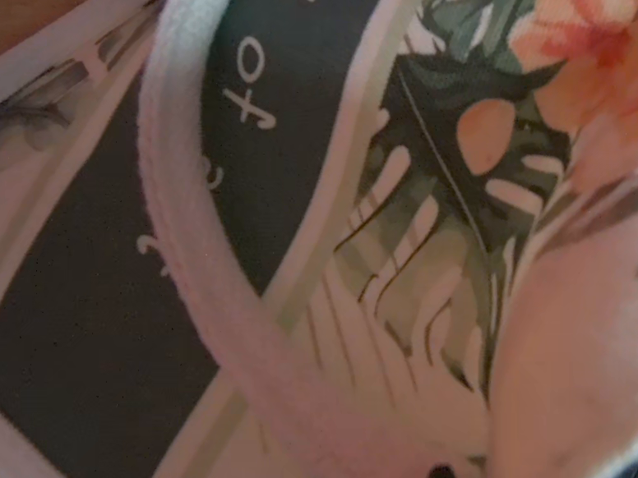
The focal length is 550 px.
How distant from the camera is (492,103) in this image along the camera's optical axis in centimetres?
13.1

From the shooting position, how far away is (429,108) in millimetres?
143

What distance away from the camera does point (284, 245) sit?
159 mm

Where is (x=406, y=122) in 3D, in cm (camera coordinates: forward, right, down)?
(14.6, 2.4, -2.9)

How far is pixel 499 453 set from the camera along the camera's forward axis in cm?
8.7

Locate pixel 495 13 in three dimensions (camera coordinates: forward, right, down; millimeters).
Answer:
(136, 46, -56)

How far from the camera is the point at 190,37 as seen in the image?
17.5 cm

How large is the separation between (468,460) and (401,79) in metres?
0.10

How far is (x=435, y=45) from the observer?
0.14 meters

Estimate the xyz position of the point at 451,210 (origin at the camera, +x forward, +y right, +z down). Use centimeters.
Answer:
(13.2, 3.3, -0.7)

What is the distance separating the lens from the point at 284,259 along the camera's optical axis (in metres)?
0.16

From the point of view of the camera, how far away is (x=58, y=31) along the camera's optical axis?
32.5 centimetres

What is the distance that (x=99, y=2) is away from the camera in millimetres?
332
